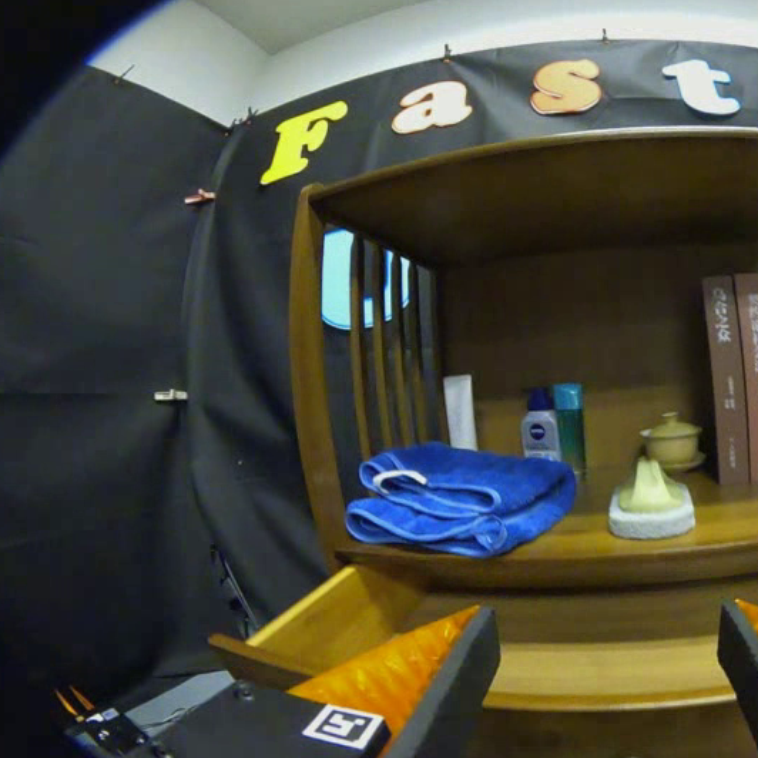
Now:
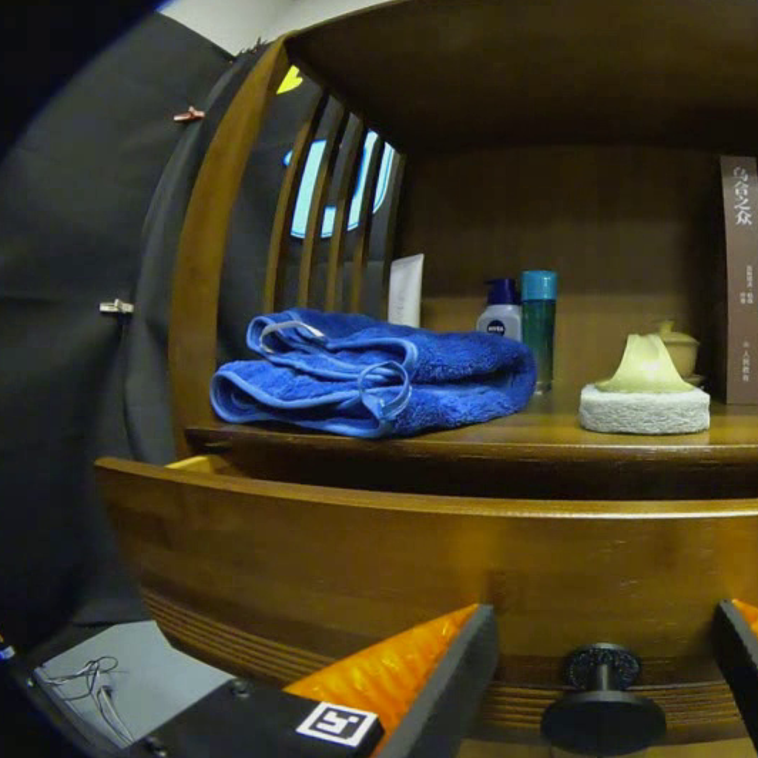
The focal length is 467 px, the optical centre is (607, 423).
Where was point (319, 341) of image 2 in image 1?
[423, 483]
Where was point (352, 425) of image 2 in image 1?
[466, 548]
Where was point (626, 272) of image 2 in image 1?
[636, 368]
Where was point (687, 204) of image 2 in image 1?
[681, 304]
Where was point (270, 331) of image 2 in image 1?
[383, 478]
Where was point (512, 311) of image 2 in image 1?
[548, 416]
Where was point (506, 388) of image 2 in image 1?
[556, 498]
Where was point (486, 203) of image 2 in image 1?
[512, 314]
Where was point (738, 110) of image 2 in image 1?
[715, 217]
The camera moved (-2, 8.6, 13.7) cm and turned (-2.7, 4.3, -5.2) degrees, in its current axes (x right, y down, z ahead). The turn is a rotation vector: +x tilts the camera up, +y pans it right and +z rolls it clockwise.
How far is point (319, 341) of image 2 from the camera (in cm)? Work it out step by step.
Match in image 1: (423, 483)
Lens distortion: too large to triangulate
Depth by eye ~ 25.4 cm
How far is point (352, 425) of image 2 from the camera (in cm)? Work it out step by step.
Match in image 1: (466, 548)
Lens distortion: too large to triangulate
Depth by eye ~ 20.8 cm
